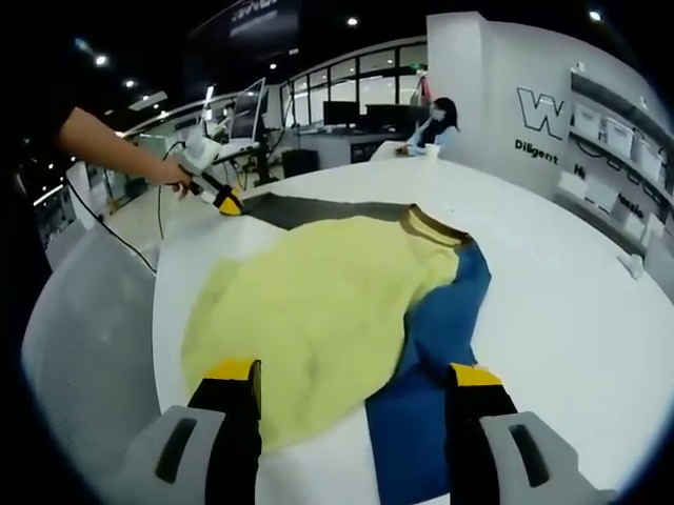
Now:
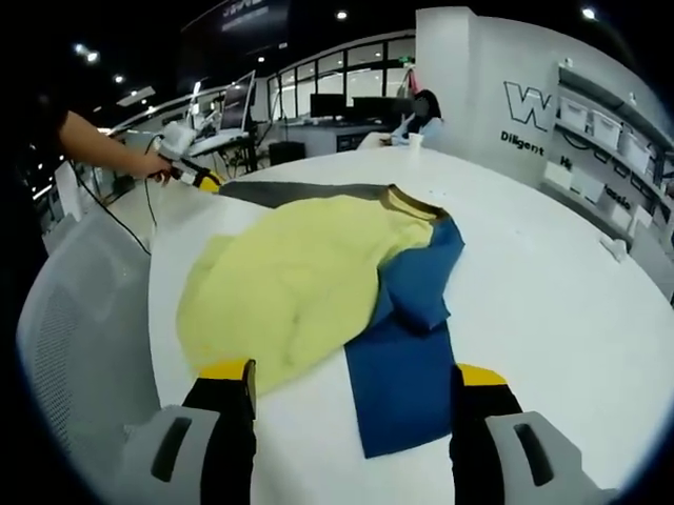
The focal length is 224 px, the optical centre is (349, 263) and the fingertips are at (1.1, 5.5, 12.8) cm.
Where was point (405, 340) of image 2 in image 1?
[431, 393]
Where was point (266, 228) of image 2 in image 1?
[280, 253]
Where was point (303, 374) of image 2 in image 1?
[320, 433]
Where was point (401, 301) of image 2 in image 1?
[428, 351]
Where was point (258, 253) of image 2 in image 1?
[271, 284]
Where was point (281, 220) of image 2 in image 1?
[296, 244]
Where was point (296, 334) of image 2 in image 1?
[312, 384]
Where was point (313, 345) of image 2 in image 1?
[331, 400]
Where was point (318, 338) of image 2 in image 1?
[337, 391]
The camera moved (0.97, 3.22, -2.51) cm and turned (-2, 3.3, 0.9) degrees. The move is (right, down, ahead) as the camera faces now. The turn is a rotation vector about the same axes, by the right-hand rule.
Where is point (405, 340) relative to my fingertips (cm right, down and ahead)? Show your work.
Match in image 1: (431, 393)
Lens distortion: too large to triangulate
Estimated depth ~ 19.0 cm
Right of the camera ~ 5.2 cm
Down from the camera ~ 7.0 cm
From the fingertips = (right, down, depth) - fingertips = (5.2, 7.0, 19.0) - (1.1, 5.5, 12.8) = (4.1, 1.5, 6.2) cm
Between the fingers? no
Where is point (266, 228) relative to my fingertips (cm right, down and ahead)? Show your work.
Match in image 1: (280, 253)
Lens distortion: too large to triangulate
Estimated depth ~ 30.9 cm
Right of the camera ~ -12.0 cm
Down from the camera ~ -5.0 cm
From the fingertips = (right, down, depth) - fingertips = (-12.0, -5.0, 30.9) - (1.1, 5.5, 12.8) = (-13.1, -10.5, 18.1) cm
Between the fingers? no
